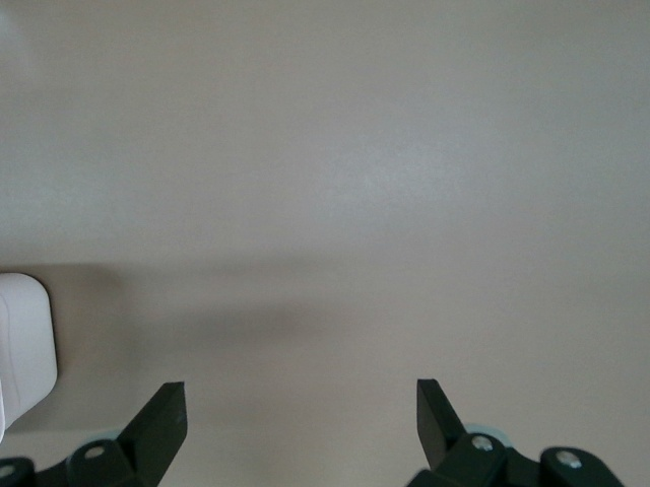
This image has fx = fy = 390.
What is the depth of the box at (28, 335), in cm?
53.0
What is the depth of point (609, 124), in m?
0.55
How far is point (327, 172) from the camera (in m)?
0.56
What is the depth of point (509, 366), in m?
0.59
